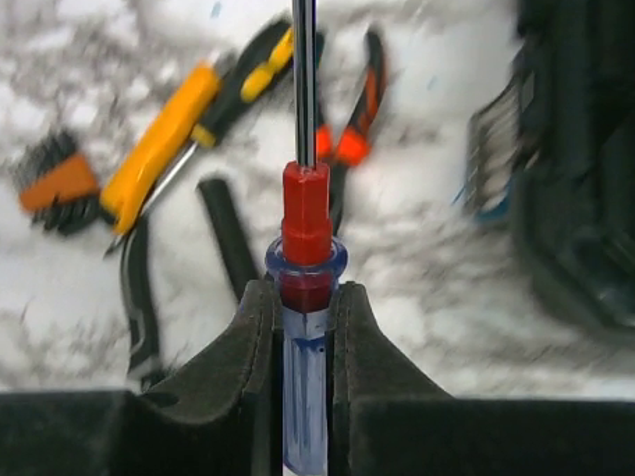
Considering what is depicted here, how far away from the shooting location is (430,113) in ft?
1.143

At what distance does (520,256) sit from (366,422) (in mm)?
200

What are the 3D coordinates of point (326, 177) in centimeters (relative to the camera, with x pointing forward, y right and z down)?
(12.1, 0.2, -1.3)

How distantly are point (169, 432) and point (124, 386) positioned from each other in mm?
335

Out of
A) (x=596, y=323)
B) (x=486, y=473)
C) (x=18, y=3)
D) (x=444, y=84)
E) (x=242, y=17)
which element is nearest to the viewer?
(x=486, y=473)

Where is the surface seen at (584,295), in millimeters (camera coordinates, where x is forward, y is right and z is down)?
(206, 102, 22)

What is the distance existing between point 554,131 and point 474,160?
103 millimetres

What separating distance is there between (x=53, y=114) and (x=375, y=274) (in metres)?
0.263

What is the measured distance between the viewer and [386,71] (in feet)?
1.149

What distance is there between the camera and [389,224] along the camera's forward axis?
336 millimetres

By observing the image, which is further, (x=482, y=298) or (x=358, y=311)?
(x=482, y=298)

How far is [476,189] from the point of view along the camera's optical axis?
12.30 inches

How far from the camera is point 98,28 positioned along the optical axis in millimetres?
413

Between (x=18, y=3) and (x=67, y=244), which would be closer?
(x=67, y=244)

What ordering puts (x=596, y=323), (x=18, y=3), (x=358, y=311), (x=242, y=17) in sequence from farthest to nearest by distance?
(x=18, y=3)
(x=242, y=17)
(x=596, y=323)
(x=358, y=311)

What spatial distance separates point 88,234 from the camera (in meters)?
0.372

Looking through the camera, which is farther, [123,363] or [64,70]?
[64,70]

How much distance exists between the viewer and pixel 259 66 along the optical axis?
0.350 metres

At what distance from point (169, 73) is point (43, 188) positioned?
0.117 metres

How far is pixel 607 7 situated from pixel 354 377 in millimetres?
356

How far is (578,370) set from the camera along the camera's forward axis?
0.297m

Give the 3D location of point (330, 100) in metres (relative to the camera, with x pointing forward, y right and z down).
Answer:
(0.363, 0.009, -0.092)

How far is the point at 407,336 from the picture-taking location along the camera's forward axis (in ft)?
1.046
